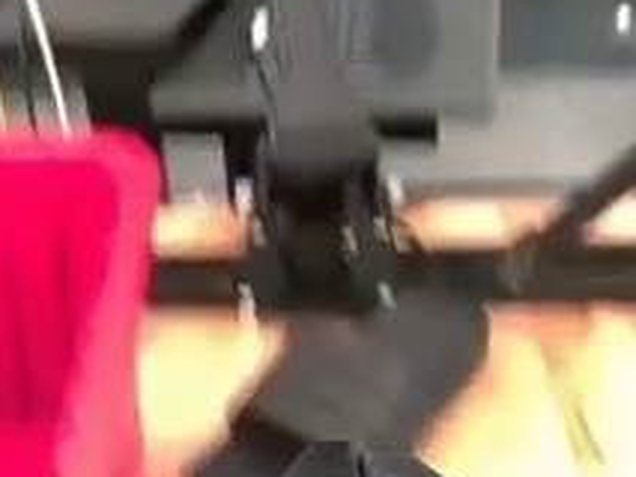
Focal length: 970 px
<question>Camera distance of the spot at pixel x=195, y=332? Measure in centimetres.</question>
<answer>Around 74.2cm.</answer>
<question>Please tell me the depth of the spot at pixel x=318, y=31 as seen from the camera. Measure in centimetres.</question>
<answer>It's roughly 72.8cm from the lens.</answer>
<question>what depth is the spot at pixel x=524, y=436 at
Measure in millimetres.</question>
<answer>Close to 630mm.</answer>
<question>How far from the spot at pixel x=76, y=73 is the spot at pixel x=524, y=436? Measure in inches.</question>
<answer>Straight line: 25.6in.</answer>
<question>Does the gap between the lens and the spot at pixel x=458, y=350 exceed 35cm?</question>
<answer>Yes</answer>
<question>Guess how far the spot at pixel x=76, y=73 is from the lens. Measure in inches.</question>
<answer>The spot at pixel x=76, y=73 sits about 41.1in away.</answer>
